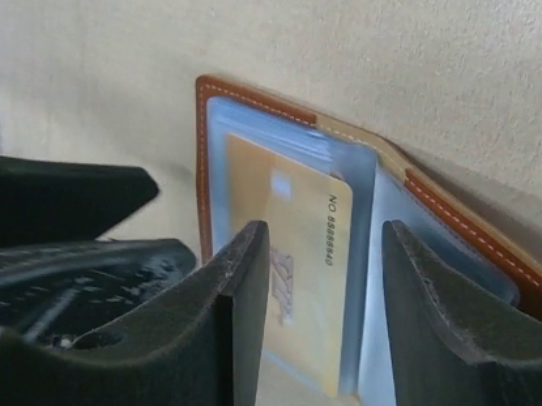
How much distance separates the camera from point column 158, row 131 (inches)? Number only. 10.0
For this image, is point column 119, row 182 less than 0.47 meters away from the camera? Yes
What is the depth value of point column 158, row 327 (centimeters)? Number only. 8.2
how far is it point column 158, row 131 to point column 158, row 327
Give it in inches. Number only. 7.2
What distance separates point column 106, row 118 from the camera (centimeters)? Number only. 28.8
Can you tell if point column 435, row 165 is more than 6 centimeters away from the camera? Yes
